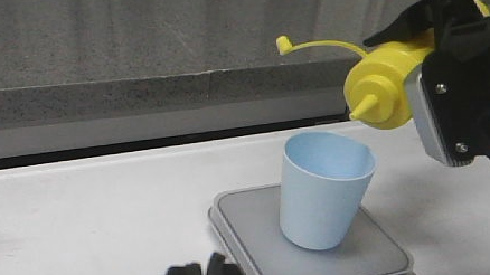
Give the horizontal direction the cup has to move in to be centred in the image.
Answer:
left
Is the cup too wide to go between the gripper's fingers at their full opening of 3cm? True or false?
Answer:
true
